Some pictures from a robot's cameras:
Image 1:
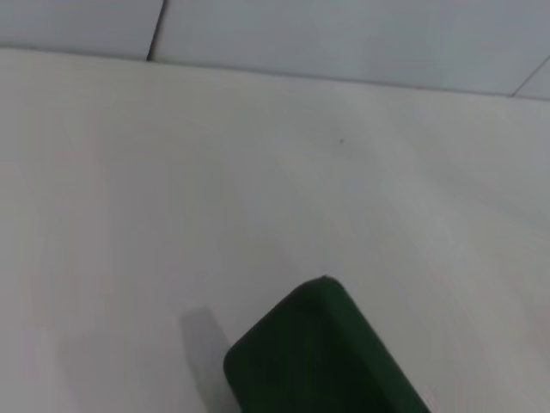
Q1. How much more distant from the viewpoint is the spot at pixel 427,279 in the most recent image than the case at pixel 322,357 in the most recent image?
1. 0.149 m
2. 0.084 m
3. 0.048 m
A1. 1

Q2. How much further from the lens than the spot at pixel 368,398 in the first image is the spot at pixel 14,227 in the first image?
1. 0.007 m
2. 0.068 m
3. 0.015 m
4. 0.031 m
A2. 2

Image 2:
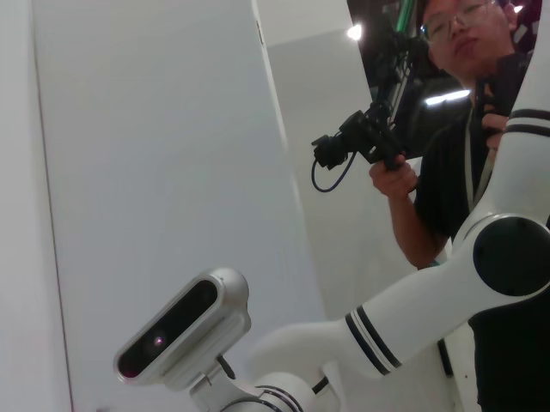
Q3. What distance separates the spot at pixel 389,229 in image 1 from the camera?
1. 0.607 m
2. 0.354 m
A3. 2

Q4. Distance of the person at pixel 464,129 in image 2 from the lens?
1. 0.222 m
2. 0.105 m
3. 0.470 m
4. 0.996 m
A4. 4

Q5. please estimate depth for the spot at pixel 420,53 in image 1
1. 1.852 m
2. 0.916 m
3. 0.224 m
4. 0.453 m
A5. 4

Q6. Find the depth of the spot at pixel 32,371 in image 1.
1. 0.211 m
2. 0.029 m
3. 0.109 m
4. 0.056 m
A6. 1

